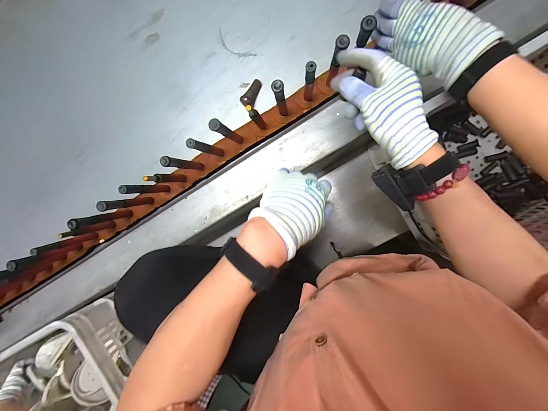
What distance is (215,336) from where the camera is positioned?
249mm

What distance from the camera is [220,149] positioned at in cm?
49.3

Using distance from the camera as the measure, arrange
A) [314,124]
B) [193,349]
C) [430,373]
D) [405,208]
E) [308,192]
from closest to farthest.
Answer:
[430,373] → [193,349] → [308,192] → [405,208] → [314,124]

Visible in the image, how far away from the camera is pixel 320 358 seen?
216mm

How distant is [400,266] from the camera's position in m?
0.417

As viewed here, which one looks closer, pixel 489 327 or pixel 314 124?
pixel 489 327

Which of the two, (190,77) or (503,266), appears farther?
(190,77)

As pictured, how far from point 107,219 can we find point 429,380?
0.612 m

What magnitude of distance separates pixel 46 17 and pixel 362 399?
112.8 centimetres

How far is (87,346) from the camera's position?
50.4 cm

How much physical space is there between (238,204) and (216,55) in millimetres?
336

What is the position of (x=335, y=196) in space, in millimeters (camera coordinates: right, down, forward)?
(180, -27, 687)

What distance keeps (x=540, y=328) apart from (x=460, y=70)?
11.36 inches

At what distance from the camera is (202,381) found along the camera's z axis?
24.9 centimetres

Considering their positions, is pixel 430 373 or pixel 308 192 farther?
pixel 308 192

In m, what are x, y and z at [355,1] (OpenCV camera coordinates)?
(0.165, -0.412, 0.474)

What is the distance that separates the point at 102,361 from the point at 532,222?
3.253ft

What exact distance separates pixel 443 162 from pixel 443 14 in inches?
7.17

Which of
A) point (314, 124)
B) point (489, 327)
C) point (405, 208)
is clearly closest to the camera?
point (489, 327)

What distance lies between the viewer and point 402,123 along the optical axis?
0.280m

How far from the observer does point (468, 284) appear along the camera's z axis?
0.812 feet

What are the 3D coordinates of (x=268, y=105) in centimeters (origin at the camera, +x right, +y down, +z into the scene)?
(-1.3, -21.9, 51.8)

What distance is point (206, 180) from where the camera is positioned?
542mm
